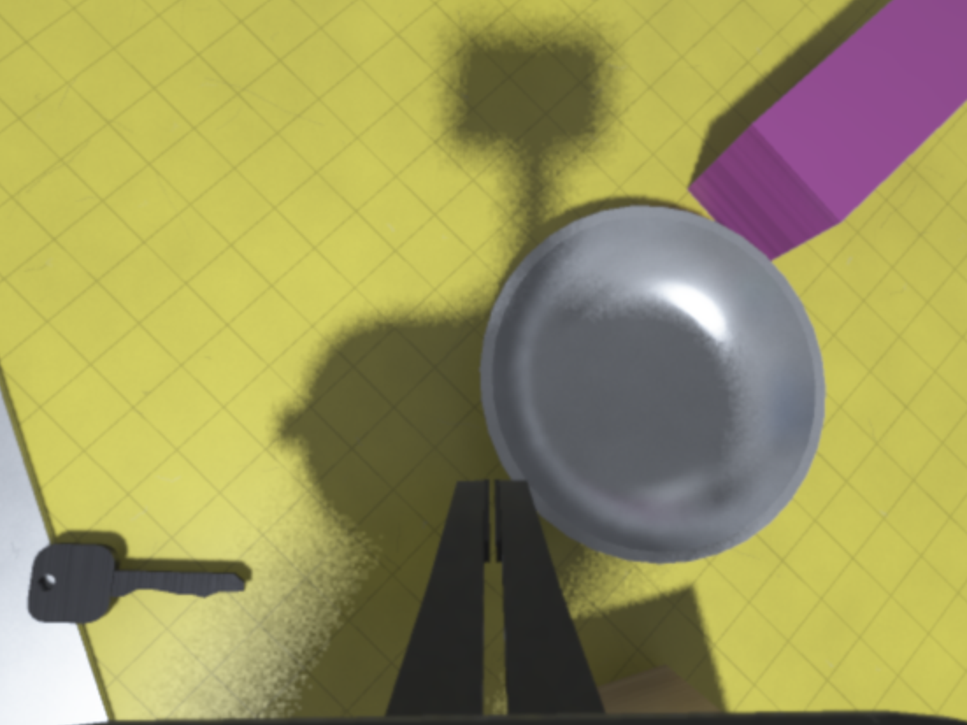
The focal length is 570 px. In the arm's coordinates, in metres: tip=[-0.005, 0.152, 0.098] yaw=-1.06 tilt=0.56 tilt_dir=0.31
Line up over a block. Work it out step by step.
Block: pixel (862, 111)
Where the gripper would land: (474, 480)
Offset right in the image ≈ 0.102 m
Offset up in the image ≈ 0.098 m
Image right, in the arm's axes = (cos(yaw), sin(yaw)) = (cos(-1.06), sin(-1.06)) = (0.489, -0.872)
Image up, in the arm's axes = (-sin(yaw), cos(yaw)) = (0.872, 0.489)
Move = offset right * image right + offset up * image up = 0.102 * (0.489, -0.872) + 0.098 * (0.872, 0.489) = (0.135, -0.041) m
New position = tip + move = (-0.005, 0.152) + (0.135, -0.041) = (0.130, 0.111) m
Distance to move = sqrt(0.135^2 + (-0.041)^2) = 0.141 m
Lined up to begin with (within 0.02 m)? 0.141 >= 0.02, so no
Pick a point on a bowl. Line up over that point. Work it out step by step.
Bowl: pixel (653, 385)
Where the gripper would land: (474, 480)
Offset right in the image ≈ 0.053 m
Offset up in the image ≈ 0.027 m
Image right, in the arm's axes = (cos(yaw), sin(yaw)) = (cos(-1.06), sin(-1.06)) = (0.489, -0.872)
Image up, in the arm's axes = (-sin(yaw), cos(yaw)) = (0.872, 0.489)
Move = offset right * image right + offset up * image up = 0.053 * (0.489, -0.872) + 0.027 * (0.872, 0.489) = (0.049, -0.033) m
New position = tip + move = (-0.005, 0.152) + (0.049, -0.033) = (0.044, 0.119) m
Distance to move = sqrt(0.049^2 + (-0.033)^2) = 0.059 m
Lined up to begin with (within 0.02 m)? 0.059 >= 0.02, so no
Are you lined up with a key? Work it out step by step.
Key: pixel (104, 581)
Where the gripper would land: (474, 480)
Offset right in the image ≈ -0.096 m
Offset up in the image ≈ -0.023 m
Image right, in the arm's axes = (cos(yaw), sin(yaw)) = (cos(-1.06), sin(-1.06)) = (0.489, -0.872)
Image up, in the arm's axes = (-sin(yaw), cos(yaw)) = (0.872, 0.489)
Move = offset right * image right + offset up * image up = -0.096 * (0.489, -0.872) + (-0.023) * (0.872, 0.489) = (-0.067, 0.072) m
New position = tip + move = (-0.005, 0.152) + (-0.067, 0.072) = (-0.072, 0.224) m
Distance to move = sqrt((-0.067)^2 + 0.072^2) = 0.098 m
Lined up (within 0.02 m)? 0.098 >= 0.02, so no
